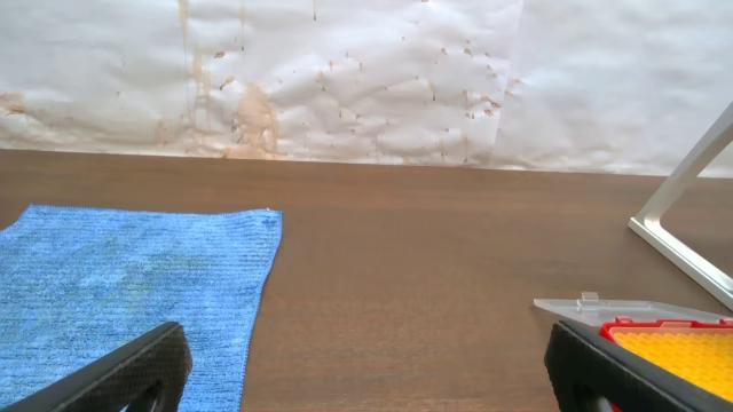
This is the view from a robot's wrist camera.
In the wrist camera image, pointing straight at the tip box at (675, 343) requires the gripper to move down.
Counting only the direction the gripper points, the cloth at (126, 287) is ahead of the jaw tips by 182 mm.
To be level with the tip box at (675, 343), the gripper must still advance 139 mm.
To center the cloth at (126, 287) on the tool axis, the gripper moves 224 mm to the left and 141 mm down.
